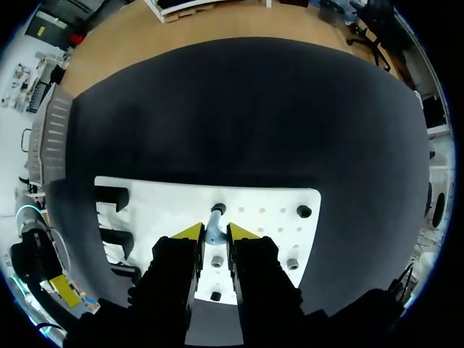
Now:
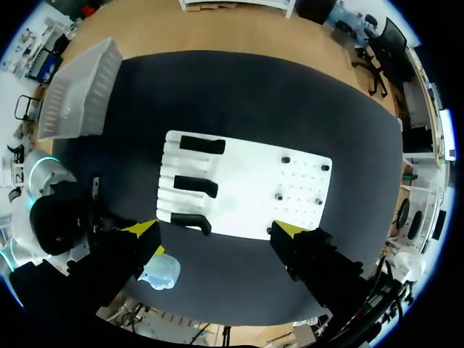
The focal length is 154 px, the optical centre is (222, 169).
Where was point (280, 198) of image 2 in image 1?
[219, 265]
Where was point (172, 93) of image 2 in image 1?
[97, 131]
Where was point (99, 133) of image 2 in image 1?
[63, 178]
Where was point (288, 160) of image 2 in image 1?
[222, 209]
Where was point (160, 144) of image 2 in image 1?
[94, 191]
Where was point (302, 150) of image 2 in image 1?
[259, 186]
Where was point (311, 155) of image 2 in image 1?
[275, 193]
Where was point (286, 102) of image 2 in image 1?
[221, 105]
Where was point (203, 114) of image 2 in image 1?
[119, 152]
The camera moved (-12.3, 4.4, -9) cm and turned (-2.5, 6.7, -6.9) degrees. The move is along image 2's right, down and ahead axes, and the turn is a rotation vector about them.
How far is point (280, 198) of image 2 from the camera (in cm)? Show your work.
Same point in image 1: (219, 265)
Lens distortion: too large to triangulate
Depth by eye ≈ 22.9 cm
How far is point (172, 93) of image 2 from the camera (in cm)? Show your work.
Same point in image 1: (97, 131)
Lens distortion: too large to triangulate
Depth by eye ≈ 24.8 cm
